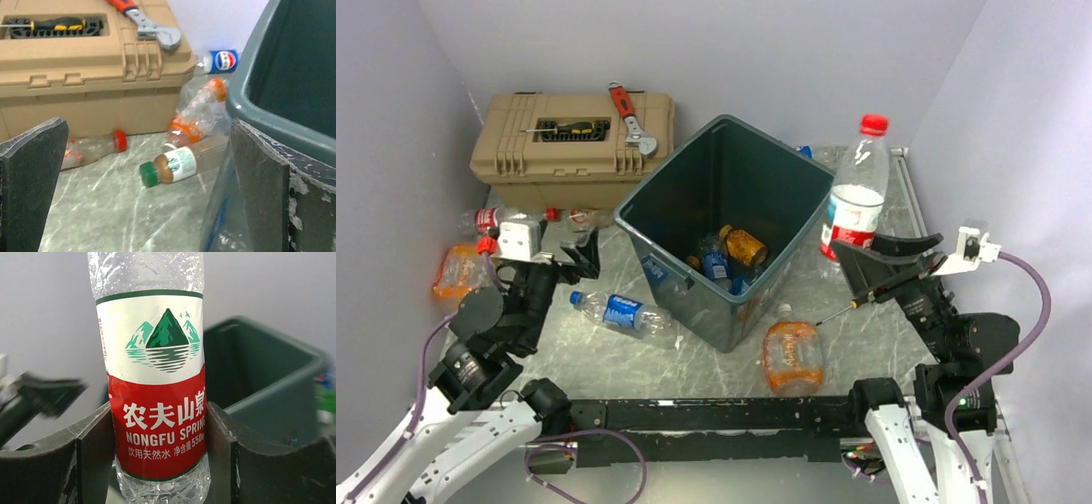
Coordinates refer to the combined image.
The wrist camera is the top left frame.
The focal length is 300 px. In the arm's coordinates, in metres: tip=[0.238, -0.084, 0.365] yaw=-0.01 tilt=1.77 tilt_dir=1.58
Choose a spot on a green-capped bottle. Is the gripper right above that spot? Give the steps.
Green-capped bottle: pixel (177, 164)
Where the gripper would land: (133, 249)
Gap right in the image ≈ 0.067 m
Gap up in the image ≈ 0.200 m
Image right, in the arm's axes = (cos(yaw), sin(yaw)) = (cos(-0.01), sin(-0.01)) = (1.000, -0.010)
Image up, in the arm's axes = (-sin(yaw), cos(yaw)) = (0.010, 1.000)
Move = gap right * image right + gap up * image up = 0.067 * (1.000, -0.010) + 0.200 * (0.010, 1.000) = (0.069, 0.199) m
Target = tip + move = (0.238, -0.084) + (0.069, 0.199) = (0.307, 0.115) m
Length of the move = sqrt(0.069^2 + 0.199^2) = 0.211 m
Lined up (within 0.02 m)? 0.211 >= 0.02, so no
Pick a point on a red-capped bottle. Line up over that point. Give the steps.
Red-capped bottle: pixel (89, 149)
Where the gripper would land: (133, 249)
Gap right in the image ≈ -0.088 m
Gap up in the image ≈ 0.234 m
Image right, in the arm's axes = (cos(yaw), sin(yaw)) = (cos(-0.01), sin(-0.01)) = (1.000, -0.010)
Image up, in the arm's axes = (-sin(yaw), cos(yaw)) = (0.010, 1.000)
Move = gap right * image right + gap up * image up = -0.088 * (1.000, -0.010) + 0.234 * (0.010, 1.000) = (-0.086, 0.235) m
Target = tip + move = (0.238, -0.084) + (-0.086, 0.235) = (0.152, 0.151) m
Length of the move = sqrt((-0.086)^2 + 0.235^2) = 0.250 m
Lined up to begin with (within 0.02 m)? 0.250 >= 0.02, so no
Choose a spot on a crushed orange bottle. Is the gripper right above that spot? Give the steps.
Crushed orange bottle: pixel (199, 111)
Where the gripper would land: (133, 249)
Gap right in the image ≈ 0.113 m
Gap up in the image ≈ 0.323 m
Image right, in the arm's axes = (cos(yaw), sin(yaw)) = (cos(-0.01), sin(-0.01)) = (1.000, -0.010)
Image up, in the arm's axes = (-sin(yaw), cos(yaw)) = (0.010, 1.000)
Move = gap right * image right + gap up * image up = 0.113 * (1.000, -0.010) + 0.323 * (0.010, 1.000) = (0.116, 0.322) m
Target = tip + move = (0.238, -0.084) + (0.116, 0.322) = (0.354, 0.238) m
Length of the move = sqrt(0.116^2 + 0.322^2) = 0.342 m
Lined up (within 0.02 m)? 0.342 >= 0.02, so no
